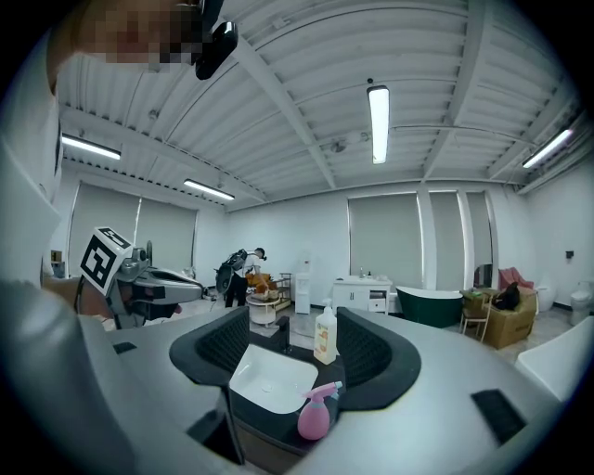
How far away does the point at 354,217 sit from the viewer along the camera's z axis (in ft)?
9.418

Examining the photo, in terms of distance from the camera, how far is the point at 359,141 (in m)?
1.383

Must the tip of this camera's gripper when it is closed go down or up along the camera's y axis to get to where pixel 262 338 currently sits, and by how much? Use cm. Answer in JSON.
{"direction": "down", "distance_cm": 54.3}

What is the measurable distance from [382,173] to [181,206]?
4.983 meters

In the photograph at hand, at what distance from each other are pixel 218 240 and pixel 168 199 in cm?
186.6

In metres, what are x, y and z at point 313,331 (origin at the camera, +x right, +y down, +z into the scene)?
(0.256, 1.522, 1.988)

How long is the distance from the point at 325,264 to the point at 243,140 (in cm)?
272.3

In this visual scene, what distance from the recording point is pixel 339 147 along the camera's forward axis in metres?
1.438

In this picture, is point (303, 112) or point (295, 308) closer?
point (303, 112)

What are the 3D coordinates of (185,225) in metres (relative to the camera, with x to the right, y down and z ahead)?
(-3.138, -0.307, 3.306)

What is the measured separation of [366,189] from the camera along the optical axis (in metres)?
2.791

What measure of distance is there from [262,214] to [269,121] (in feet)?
8.496

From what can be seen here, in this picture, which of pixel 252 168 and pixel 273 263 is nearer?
pixel 252 168

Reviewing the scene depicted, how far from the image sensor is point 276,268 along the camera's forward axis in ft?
11.221

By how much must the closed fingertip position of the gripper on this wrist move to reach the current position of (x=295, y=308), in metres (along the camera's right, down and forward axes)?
(-0.026, 1.412, 2.570)

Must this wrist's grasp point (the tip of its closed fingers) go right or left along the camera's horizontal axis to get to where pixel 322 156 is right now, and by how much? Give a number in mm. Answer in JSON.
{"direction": "right", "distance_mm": 401}

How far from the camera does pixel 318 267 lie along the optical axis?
301.6 centimetres

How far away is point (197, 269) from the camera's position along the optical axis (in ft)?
11.197

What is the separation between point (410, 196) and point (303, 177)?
7.572 ft

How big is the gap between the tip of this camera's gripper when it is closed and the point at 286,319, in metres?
0.643

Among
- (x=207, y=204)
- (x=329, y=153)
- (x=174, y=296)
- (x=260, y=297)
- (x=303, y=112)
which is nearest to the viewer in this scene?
(x=174, y=296)

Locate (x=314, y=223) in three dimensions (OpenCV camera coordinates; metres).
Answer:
(0.388, -0.315, 3.179)

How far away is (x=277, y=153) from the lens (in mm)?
2031

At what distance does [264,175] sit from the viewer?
2.670 m

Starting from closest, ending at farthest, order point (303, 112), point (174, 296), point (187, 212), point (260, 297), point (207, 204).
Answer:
point (174, 296) < point (303, 112) < point (260, 297) < point (187, 212) < point (207, 204)

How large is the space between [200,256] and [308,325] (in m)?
3.399

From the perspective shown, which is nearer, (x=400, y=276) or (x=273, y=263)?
(x=400, y=276)
